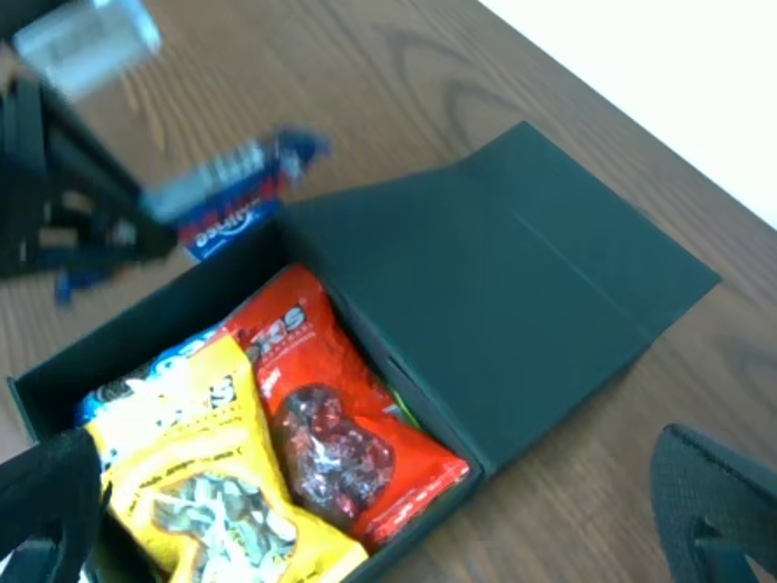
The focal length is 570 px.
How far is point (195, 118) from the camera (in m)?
0.518
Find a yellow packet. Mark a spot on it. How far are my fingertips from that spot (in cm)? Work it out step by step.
Where the fingertips would meet: pixel (364, 473), depth ≈ 9.5 cm
Yellow packet: pixel (202, 505), depth ≈ 29.4 cm
Forward = object depth - fingertip depth = 29.4 - 9.5 = 19.9 cm
Right of the fingertips ≈ -8.5 cm
Down from the fingertips ≈ 9.0 cm
Total distance = √(forward² + right² + down²) = √(19.9² + (-8.5)² + 9.0²) = 23.4 cm
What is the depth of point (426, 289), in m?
0.355
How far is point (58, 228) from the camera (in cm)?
25.1
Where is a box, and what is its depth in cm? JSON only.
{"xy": [504, 279], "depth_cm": 38.8}
